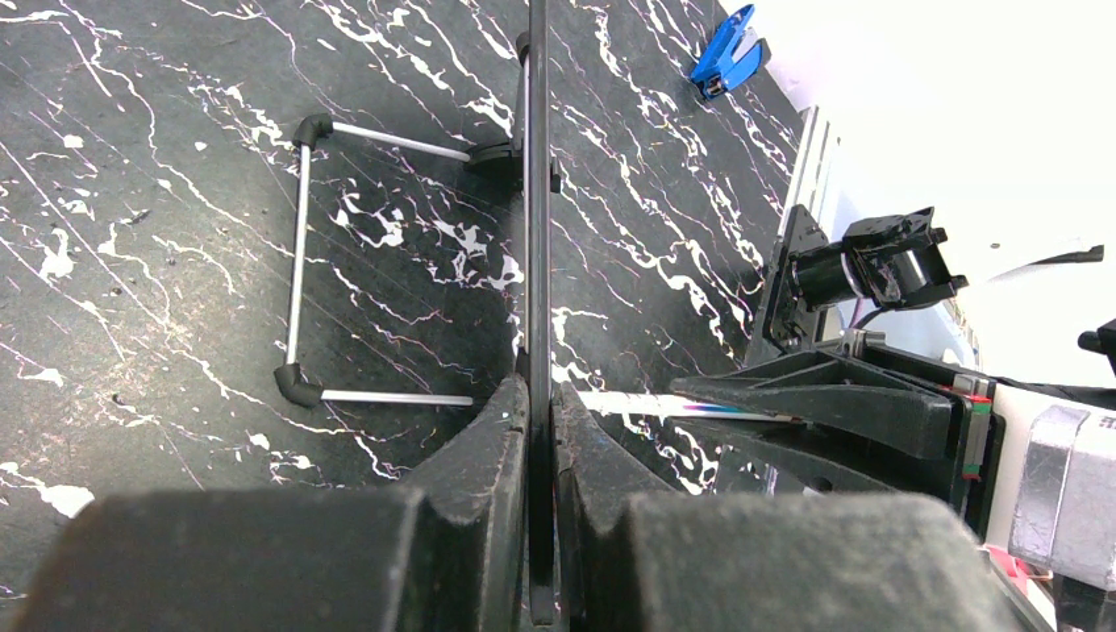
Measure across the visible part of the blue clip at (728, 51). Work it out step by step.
Actual size ≈ 5.8 cm
Edges: (714, 34), (749, 76)
Size in the image = √((749 - 714)² + (76 - 34)²) = 55 px
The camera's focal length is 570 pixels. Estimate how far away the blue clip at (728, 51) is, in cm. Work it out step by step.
Distance from the camera = focal length · actual size / size in the image = 570 · 5.8 / 55 = 60.1 cm
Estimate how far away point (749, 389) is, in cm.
26.7
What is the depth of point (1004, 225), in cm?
45.4
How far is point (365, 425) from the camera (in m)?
0.29
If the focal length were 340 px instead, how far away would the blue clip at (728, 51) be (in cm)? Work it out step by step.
Distance from the camera = focal length · actual size / size in the image = 340 · 5.8 / 55 = 35.9 cm
